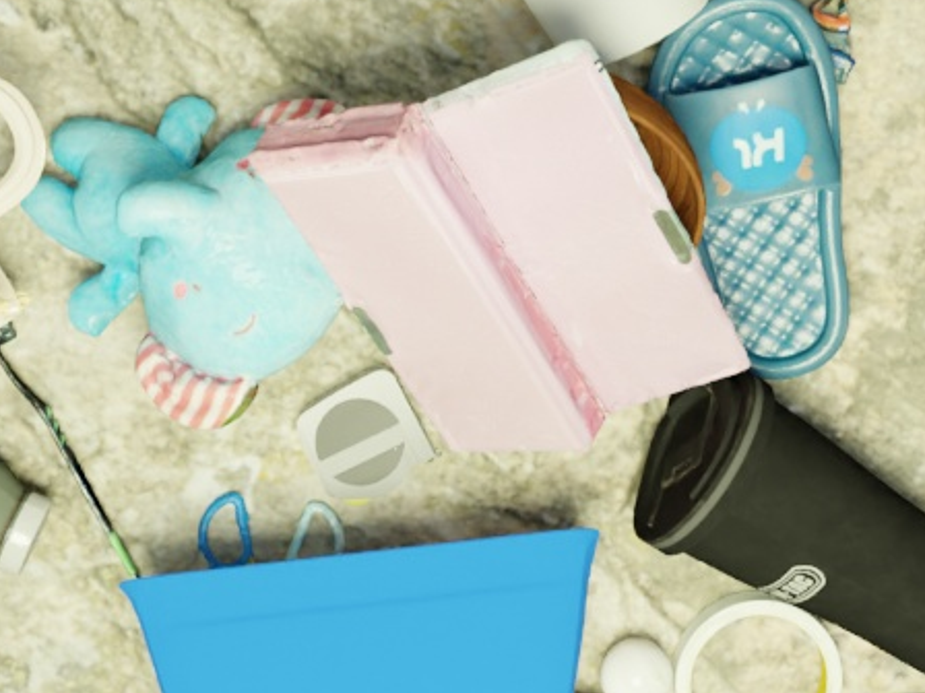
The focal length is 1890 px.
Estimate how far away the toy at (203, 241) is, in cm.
96.7
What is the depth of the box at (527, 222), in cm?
92.5
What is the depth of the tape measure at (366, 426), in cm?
102.6
